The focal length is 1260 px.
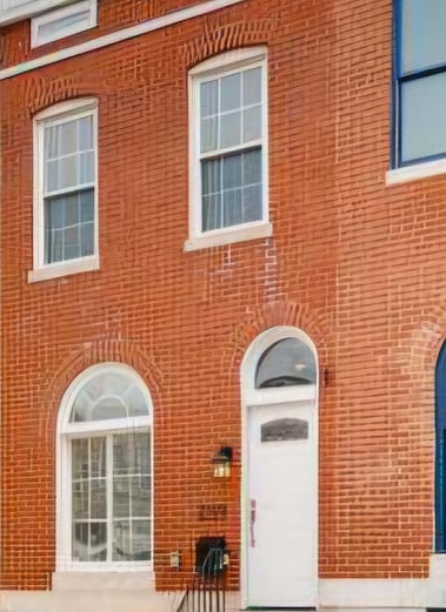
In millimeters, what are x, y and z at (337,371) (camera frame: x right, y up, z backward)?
(1072, -620, -11916)

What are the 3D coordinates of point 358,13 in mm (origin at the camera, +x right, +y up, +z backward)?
(1295, 2807, -12170)

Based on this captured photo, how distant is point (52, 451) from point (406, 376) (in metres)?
4.40

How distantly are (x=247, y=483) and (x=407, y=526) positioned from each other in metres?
1.87

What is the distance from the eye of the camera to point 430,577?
11114 millimetres

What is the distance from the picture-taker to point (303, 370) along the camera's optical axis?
12.3 m

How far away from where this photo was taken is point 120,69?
13887 millimetres

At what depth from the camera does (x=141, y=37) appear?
13740 mm

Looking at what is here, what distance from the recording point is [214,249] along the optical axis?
1289 cm

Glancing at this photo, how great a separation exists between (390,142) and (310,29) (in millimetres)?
1540

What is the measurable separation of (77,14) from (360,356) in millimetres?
5403

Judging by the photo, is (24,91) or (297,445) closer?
(297,445)

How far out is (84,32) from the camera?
46.7ft

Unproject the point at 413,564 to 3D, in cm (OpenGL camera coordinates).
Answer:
(168, -229, -1121)

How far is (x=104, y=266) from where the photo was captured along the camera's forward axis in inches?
540

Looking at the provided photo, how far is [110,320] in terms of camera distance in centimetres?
1360

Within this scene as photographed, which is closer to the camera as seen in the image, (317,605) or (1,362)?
(317,605)

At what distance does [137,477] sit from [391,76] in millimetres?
4912

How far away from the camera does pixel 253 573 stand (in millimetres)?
12358

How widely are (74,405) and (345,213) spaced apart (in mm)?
3931
